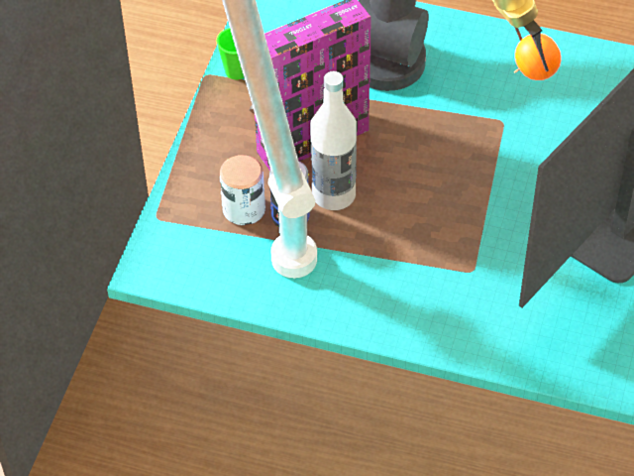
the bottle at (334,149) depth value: 2.91 m
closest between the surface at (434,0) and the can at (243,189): The can at (243,189)
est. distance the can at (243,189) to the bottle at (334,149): 0.17 m
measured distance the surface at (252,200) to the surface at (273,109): 0.38 m
